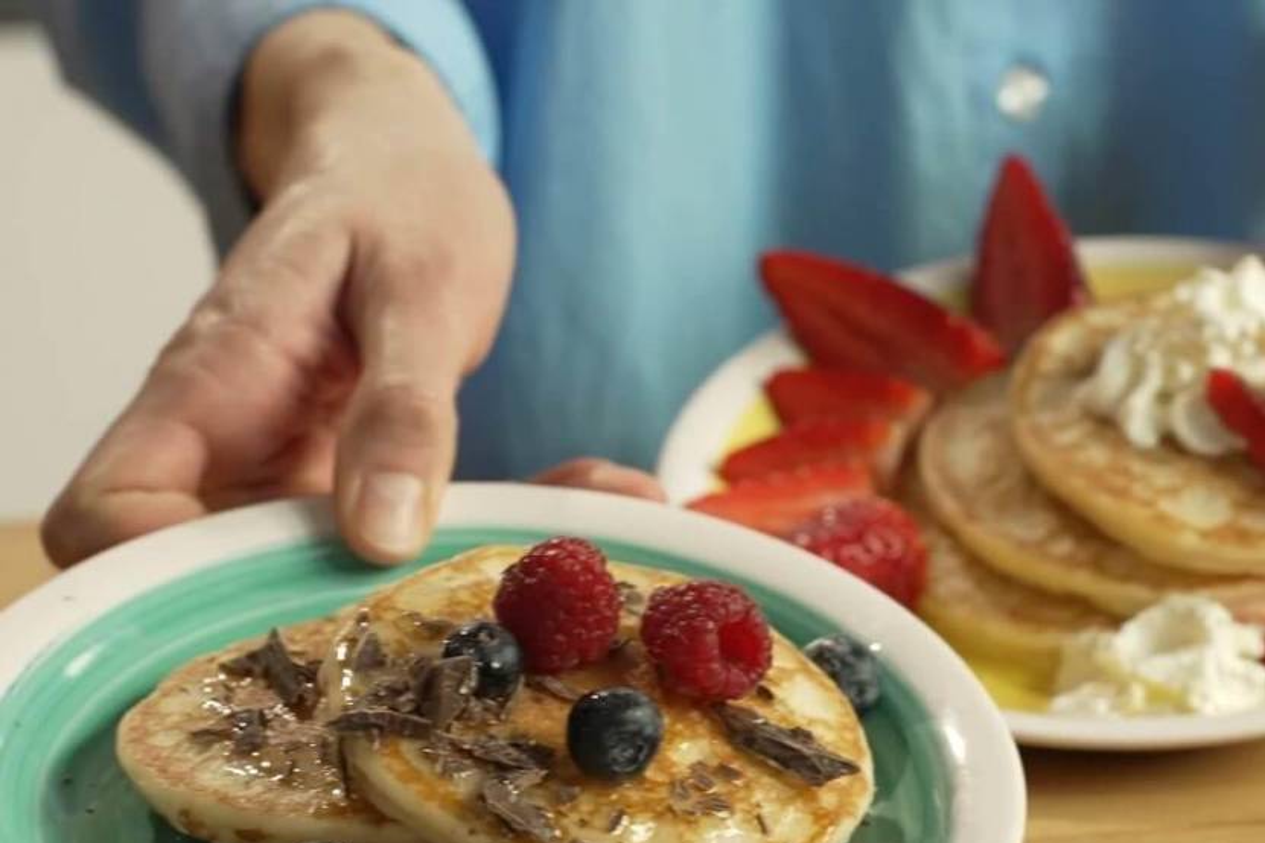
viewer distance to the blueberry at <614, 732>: 18.9 in
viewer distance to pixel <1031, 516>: 26.0 in
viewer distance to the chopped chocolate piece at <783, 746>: 19.6 in
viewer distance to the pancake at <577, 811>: 18.9 in
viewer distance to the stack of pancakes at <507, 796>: 18.8 in
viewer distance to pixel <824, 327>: 28.7 in
